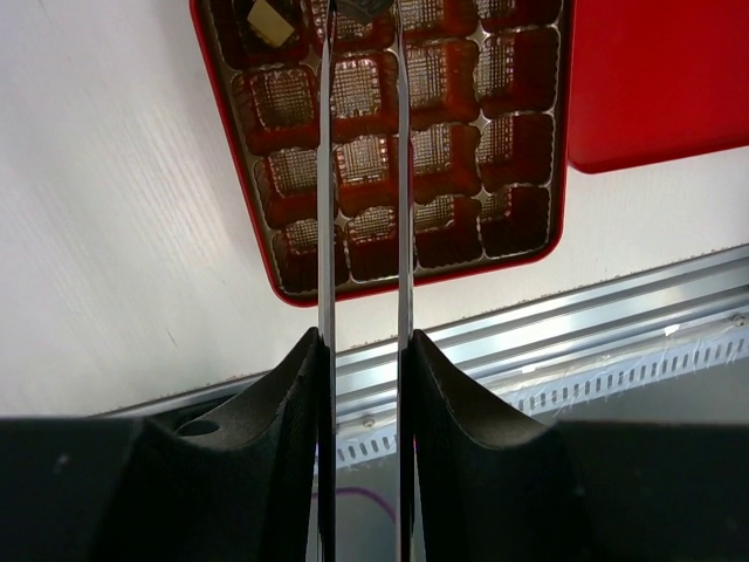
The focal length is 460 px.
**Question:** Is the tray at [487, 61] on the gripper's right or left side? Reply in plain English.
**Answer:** Going by the photo, right.

